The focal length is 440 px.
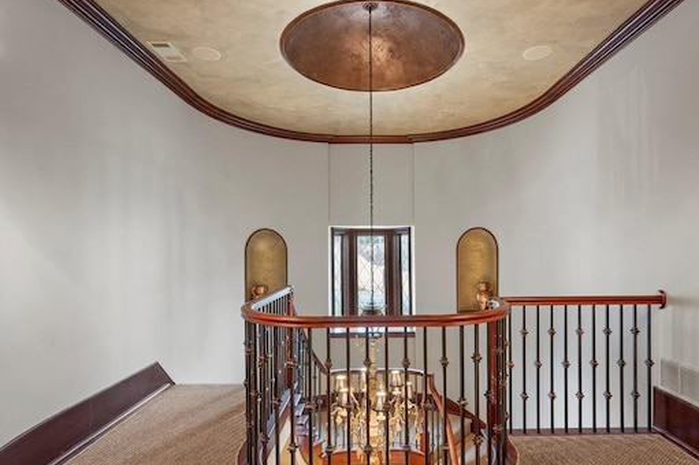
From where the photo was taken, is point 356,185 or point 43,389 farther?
point 356,185

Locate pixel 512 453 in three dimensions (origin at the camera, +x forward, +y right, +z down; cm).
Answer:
(270, 103, 140)

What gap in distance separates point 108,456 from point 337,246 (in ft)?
16.5

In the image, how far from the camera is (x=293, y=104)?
5.41 metres

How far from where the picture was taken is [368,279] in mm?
7673

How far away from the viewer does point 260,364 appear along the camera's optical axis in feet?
8.88

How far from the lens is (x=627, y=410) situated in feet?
11.3

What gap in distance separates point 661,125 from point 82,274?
4229 millimetres

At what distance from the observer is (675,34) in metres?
2.94

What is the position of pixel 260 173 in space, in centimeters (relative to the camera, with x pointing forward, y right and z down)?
(639, -126, -84)

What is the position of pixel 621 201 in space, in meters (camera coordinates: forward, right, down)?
(3.58, 2.28, -0.26)

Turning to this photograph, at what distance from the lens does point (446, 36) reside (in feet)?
12.5

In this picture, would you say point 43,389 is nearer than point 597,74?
Yes

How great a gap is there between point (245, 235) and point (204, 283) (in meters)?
1.03

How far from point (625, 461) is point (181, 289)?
4.23 metres

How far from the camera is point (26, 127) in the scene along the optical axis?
8.90 feet

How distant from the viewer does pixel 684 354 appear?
2.81 meters

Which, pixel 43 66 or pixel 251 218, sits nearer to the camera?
pixel 43 66

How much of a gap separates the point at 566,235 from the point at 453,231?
2.24m

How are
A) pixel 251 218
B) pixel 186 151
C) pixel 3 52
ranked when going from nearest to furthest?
pixel 3 52
pixel 186 151
pixel 251 218

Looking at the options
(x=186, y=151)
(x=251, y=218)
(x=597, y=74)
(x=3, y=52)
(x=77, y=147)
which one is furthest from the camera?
(x=251, y=218)

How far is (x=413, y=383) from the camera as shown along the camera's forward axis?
590 centimetres

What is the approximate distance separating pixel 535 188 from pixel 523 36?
2163 millimetres
